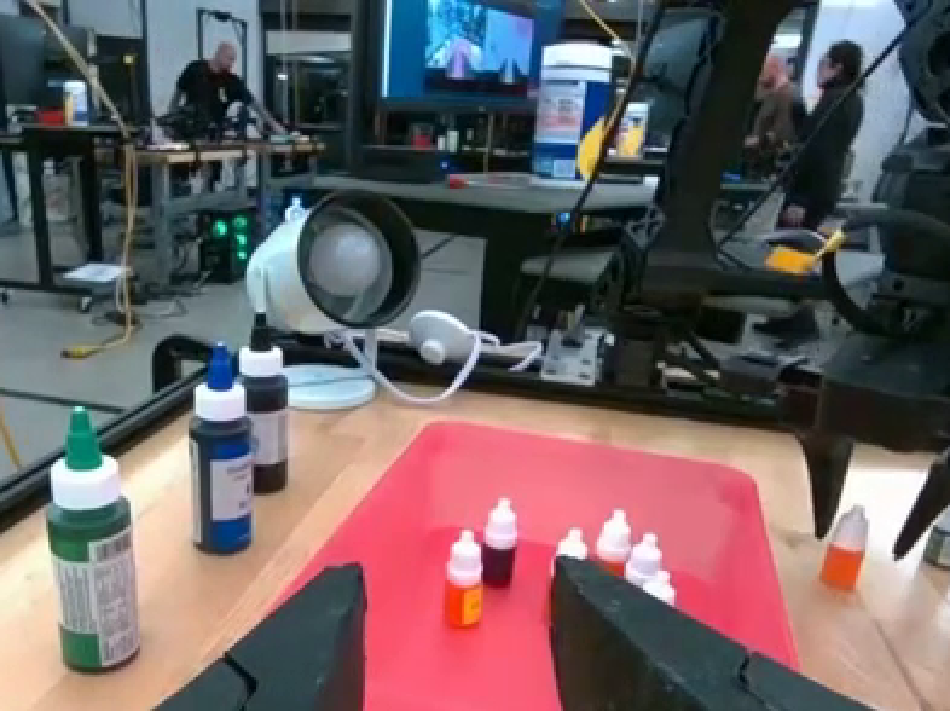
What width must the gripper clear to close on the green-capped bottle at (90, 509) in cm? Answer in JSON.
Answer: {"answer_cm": 3}
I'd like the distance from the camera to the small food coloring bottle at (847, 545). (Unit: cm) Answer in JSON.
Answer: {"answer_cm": 44}
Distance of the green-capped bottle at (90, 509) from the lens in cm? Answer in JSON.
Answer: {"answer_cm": 32}
